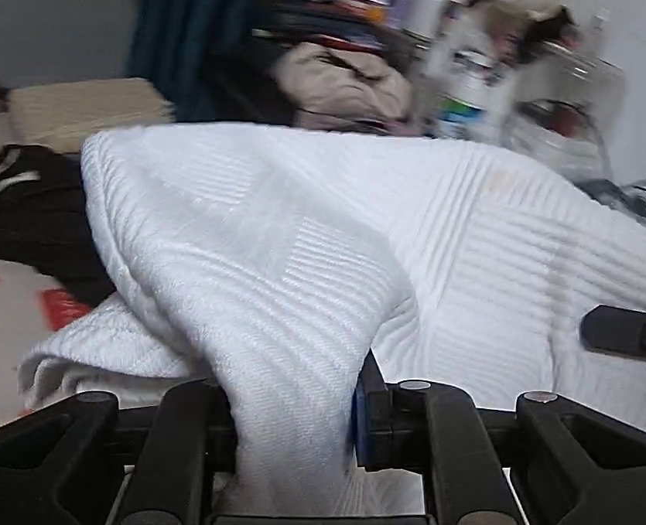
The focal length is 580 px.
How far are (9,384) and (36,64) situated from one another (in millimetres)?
2243

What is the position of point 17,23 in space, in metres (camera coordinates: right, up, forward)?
(-1.386, 1.058, 2.201)

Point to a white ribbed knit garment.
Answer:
(315, 251)

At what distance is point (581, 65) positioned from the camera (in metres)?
0.984

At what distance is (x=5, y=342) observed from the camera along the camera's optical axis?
69.2cm

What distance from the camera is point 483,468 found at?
76 millimetres

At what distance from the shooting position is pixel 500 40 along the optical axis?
108.7cm

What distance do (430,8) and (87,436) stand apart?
122.5 centimetres

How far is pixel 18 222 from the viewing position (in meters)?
0.833

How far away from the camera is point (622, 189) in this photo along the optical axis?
1.049 metres

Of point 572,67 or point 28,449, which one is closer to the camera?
point 28,449

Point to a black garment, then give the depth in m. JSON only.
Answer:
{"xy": [36, 213], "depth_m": 0.845}

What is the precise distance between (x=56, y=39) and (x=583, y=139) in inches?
91.75

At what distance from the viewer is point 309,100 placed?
101.8cm

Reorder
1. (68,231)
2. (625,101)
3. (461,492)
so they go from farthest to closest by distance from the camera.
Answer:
1. (625,101)
2. (68,231)
3. (461,492)

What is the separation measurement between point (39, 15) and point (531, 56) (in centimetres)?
219.4

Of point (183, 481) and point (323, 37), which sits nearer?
point (183, 481)

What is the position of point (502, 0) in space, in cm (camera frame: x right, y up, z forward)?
(36.5, 52.4, 104.8)

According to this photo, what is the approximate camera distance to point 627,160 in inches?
42.21
